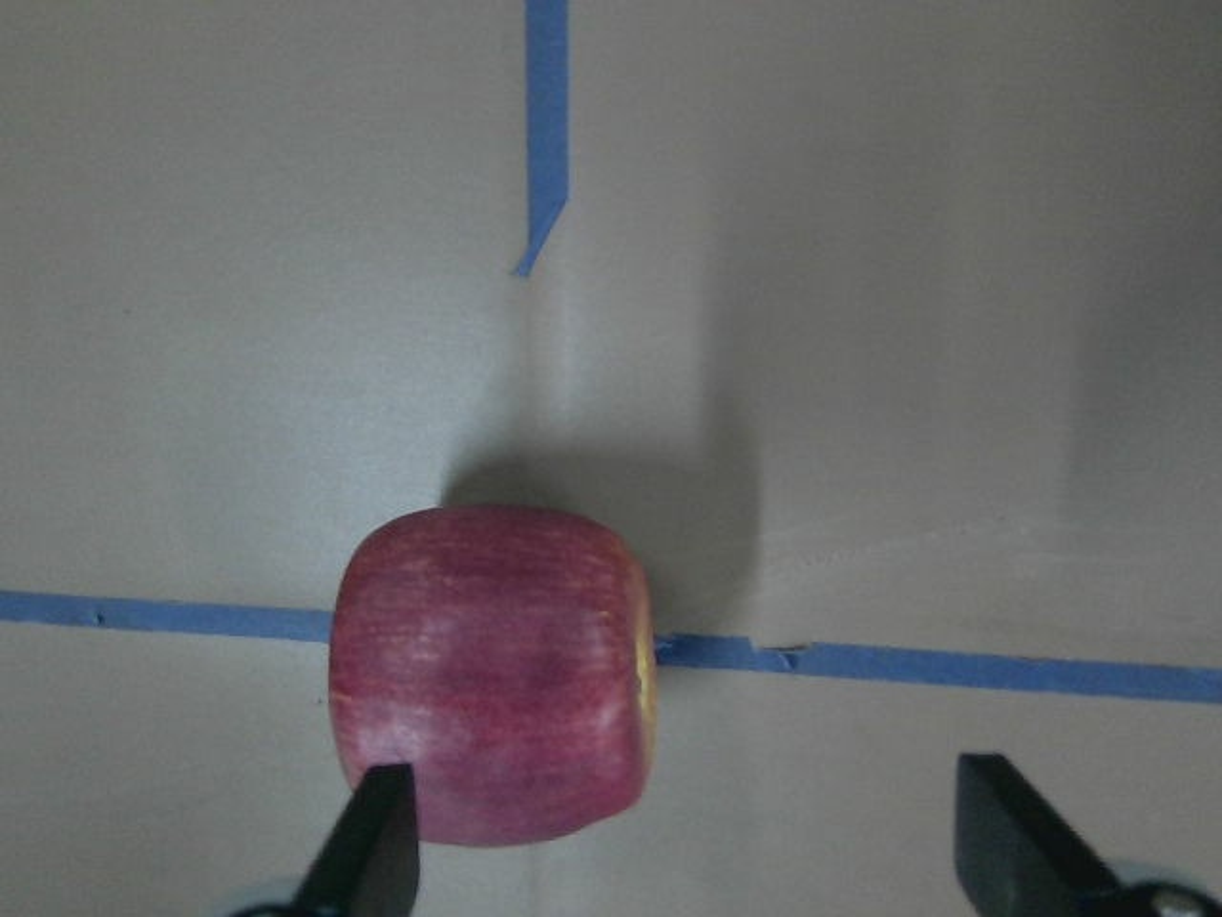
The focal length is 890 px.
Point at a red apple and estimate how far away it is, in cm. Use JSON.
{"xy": [493, 639], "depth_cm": 17.4}
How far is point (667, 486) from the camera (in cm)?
22.9
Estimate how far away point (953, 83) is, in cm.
19.6
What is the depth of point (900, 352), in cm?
21.2
